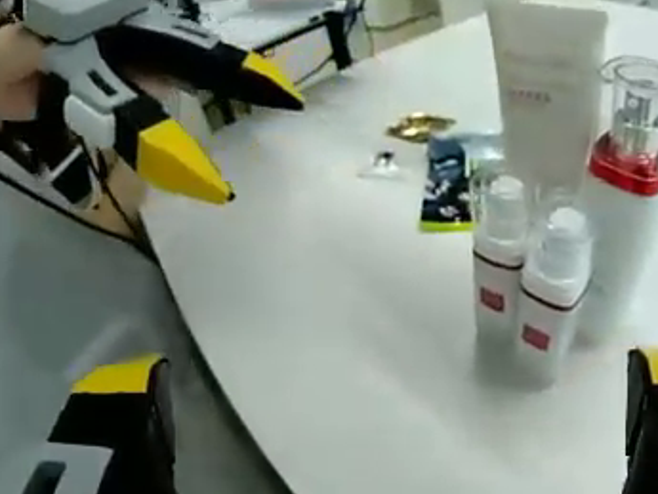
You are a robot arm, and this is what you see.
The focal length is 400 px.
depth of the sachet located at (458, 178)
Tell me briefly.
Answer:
Roughly 14.4 inches.
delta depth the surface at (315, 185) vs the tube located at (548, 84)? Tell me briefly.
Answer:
My estimate is 10.7 inches.
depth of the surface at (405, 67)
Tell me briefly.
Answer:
The surface at (405, 67) sits about 24.7 inches away.
